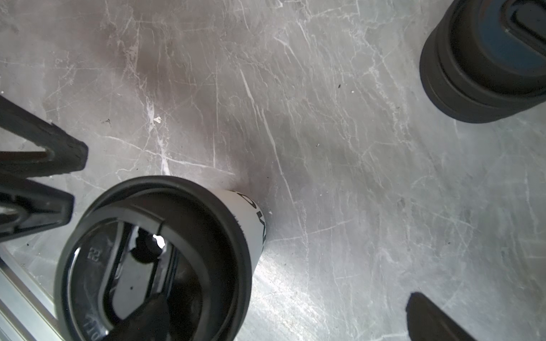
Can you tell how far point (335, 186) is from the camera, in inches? about 8.1 inches
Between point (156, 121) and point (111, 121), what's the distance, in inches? about 1.9 inches
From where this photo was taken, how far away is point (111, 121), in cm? about 24.7 centimeters
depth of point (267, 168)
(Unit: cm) about 21.7 centimeters
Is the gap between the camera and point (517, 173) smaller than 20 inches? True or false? true
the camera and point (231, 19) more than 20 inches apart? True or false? false
